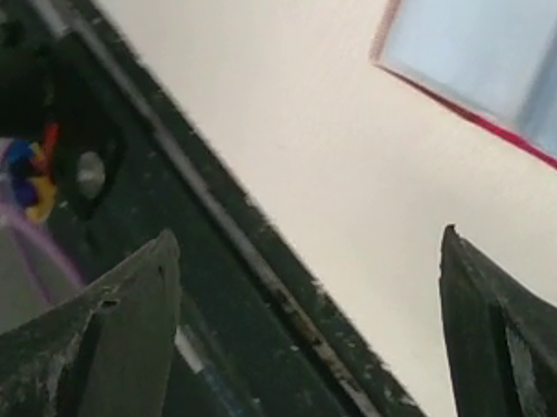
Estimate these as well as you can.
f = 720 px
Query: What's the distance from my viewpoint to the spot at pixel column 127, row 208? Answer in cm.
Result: approximately 44.8 cm
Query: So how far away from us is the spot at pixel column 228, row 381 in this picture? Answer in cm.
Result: approximately 38.5 cm
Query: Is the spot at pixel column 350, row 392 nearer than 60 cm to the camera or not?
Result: yes
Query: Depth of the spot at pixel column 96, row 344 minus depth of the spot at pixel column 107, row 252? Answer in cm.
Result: approximately -36.6 cm
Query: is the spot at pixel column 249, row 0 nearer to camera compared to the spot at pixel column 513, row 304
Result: no
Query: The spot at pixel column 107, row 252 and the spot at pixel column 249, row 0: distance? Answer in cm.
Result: approximately 19.6 cm
